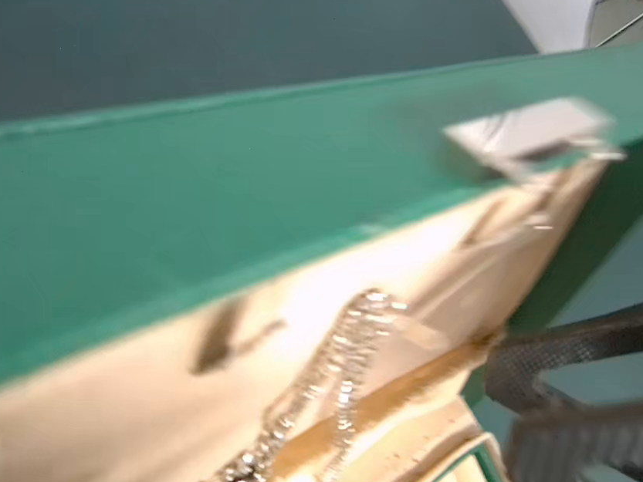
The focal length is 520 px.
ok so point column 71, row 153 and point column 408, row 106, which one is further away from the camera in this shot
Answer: point column 408, row 106
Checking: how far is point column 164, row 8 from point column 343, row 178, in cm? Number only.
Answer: 31.0
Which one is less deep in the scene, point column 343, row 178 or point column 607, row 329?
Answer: point column 343, row 178
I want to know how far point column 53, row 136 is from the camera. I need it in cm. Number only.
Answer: 6.4
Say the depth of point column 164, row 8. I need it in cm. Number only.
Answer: 33.6
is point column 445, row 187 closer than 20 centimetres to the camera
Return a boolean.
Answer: True
